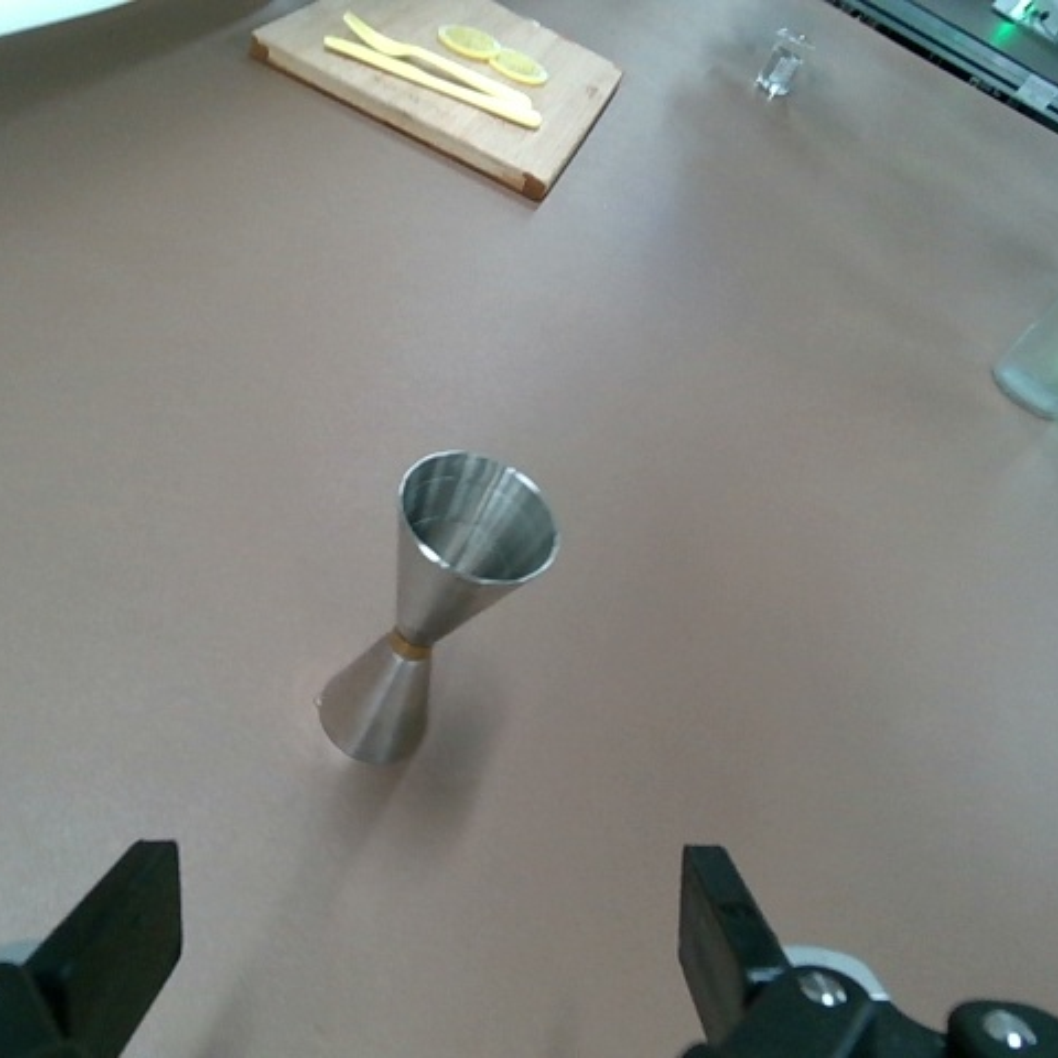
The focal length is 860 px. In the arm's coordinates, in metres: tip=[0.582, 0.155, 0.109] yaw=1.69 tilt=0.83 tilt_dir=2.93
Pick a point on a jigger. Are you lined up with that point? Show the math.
Jigger: pixel (477, 534)
Going straight down, the gripper lands at: (322, 993)
Error right in the image ≈ 0.018 m
Error up in the image ≈ 0.110 m
Image right, in the arm's axes = (cos(yaw), sin(yaw)) = (cos(1.69), sin(1.69)) = (-0.119, 0.993)
Image up, in the arm's axes = (-sin(yaw), cos(yaw)) = (-0.993, -0.119)
Move = error right · image right + error up · image up = 0.018 · (-0.119, 0.993) + 0.110 · (-0.993, -0.119) = (-0.111, 0.005) m
New position = tip + move = (0.582, 0.155) + (-0.111, 0.005) = (0.471, 0.160) m
Distance to move = √((-0.111)² + 0.005²) = 0.111 m
Lined up (within 0.02 m)? 0.111 ≥ 0.02, so no
